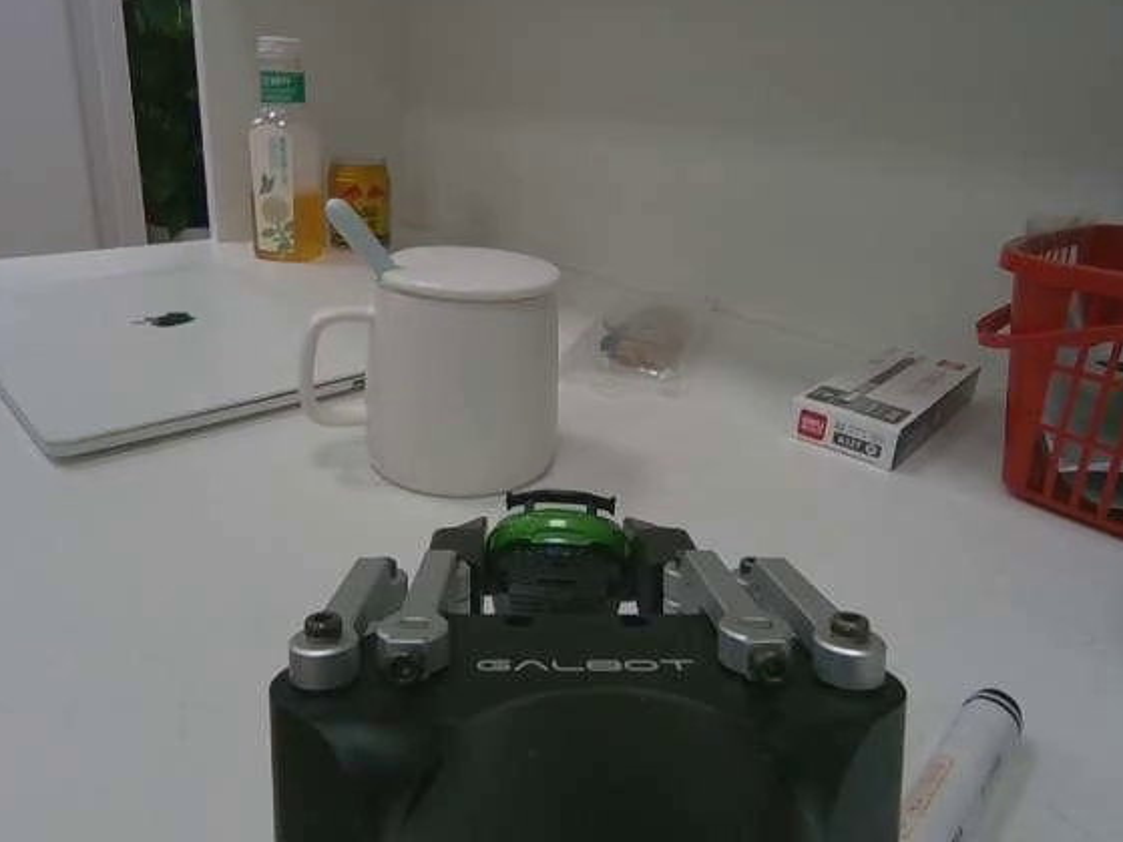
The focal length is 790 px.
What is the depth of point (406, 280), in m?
0.329
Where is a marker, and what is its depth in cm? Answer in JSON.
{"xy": [951, 762], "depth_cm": 20.6}
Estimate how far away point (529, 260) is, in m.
0.378
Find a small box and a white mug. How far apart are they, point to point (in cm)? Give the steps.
Small box: pixel (882, 412), depth ≈ 41.1 cm
White mug: pixel (463, 372), depth ≈ 33.2 cm
Difference across the image ≈ 21.5 cm
Depth difference = 41.1 − 33.2 = 7.9 cm
Distance = √(difference across the image² + depth difference²) = √(21.5² + 7.9²) = 22.9 cm
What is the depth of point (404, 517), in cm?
33.3
